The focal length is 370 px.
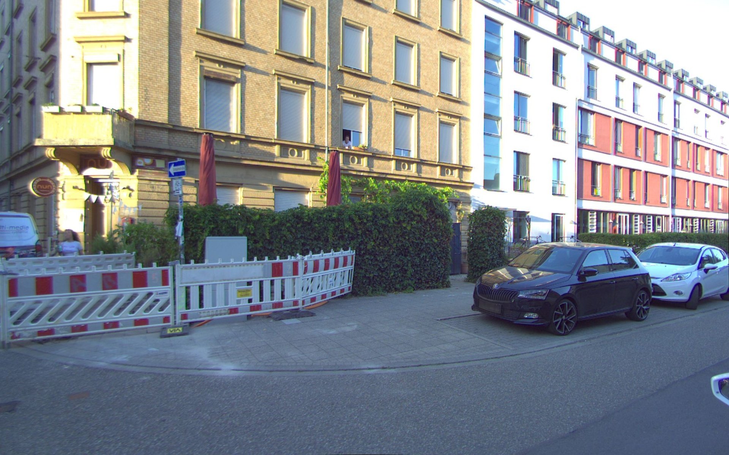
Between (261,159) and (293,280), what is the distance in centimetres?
897

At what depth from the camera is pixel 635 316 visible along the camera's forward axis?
7379mm

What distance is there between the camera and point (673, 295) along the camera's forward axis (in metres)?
8.63

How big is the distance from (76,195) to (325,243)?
32.5 feet

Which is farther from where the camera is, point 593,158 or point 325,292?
point 593,158

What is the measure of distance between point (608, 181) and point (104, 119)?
105 ft

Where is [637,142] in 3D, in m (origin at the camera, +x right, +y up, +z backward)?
(22.58, 7.06, -31.22)

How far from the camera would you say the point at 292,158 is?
15641 mm

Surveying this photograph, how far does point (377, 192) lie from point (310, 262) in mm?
10426

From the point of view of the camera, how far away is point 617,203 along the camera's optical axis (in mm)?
29690

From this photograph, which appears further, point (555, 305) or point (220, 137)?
point (220, 137)

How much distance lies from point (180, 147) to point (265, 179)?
3221 mm

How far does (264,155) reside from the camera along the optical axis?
15017 mm

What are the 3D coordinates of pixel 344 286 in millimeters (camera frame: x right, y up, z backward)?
(-530, -1278, -8912)

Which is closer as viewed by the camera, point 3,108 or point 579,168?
point 3,108

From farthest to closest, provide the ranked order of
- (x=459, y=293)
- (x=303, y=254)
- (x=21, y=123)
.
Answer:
(x=21, y=123) > (x=459, y=293) > (x=303, y=254)

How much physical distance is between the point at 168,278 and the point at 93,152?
9766 millimetres

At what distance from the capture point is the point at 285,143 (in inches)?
613

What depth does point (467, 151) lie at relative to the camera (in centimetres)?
2106

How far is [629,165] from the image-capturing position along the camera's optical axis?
30.5 metres

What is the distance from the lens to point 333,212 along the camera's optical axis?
29.1 ft

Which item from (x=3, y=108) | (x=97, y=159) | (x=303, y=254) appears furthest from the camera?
(x=3, y=108)

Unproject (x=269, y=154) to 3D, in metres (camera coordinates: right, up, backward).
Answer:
(-3.99, 2.97, -15.16)
